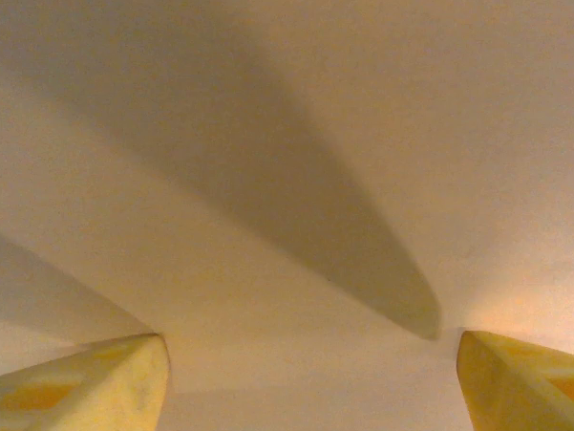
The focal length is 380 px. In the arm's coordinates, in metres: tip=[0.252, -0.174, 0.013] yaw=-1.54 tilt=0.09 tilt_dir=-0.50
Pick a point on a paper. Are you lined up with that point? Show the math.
Paper: pixel (301, 126)
Where the gripper would land: (310, 349)
Gap right in the image ≈ -0.001 m
Gap up in the image ≈ 0.055 m
Image right, in the arm's axes = (cos(yaw), sin(yaw)) = (cos(-1.54), sin(-1.54)) = (0.031, -1.000)
Image up, in the arm's axes = (-sin(yaw), cos(yaw)) = (1.000, 0.031)
Move = gap right × image right + gap up × image up = -0.001 × (0.031, -1.000) + 0.055 × (1.000, 0.031) = (0.055, 0.003) m
Goal = tip + move = (0.252, -0.174) + (0.055, 0.003) = (0.307, -0.171) m
Distance to move = √(0.055² + 0.003²) = 0.055 m
Lined up (within 0.02 m)? 0.055 ≥ 0.02, so no
